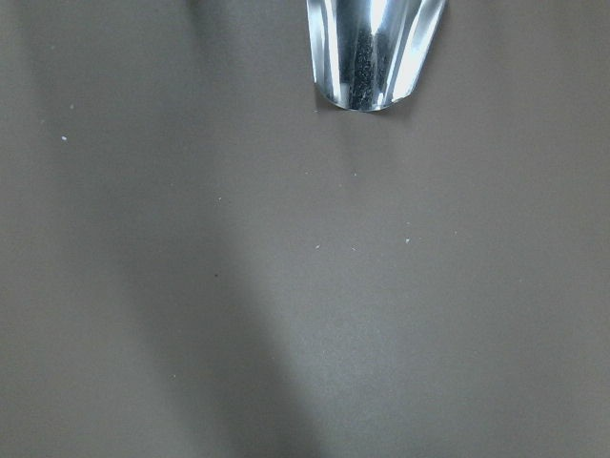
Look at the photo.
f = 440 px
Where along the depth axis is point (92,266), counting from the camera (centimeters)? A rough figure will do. about 33 cm
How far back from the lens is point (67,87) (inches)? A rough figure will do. about 12 in
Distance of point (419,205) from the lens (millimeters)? about 327 mm
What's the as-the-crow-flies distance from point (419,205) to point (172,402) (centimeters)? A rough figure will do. about 24 cm
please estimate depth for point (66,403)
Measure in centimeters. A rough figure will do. about 34 cm
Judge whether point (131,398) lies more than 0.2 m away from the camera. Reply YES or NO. YES
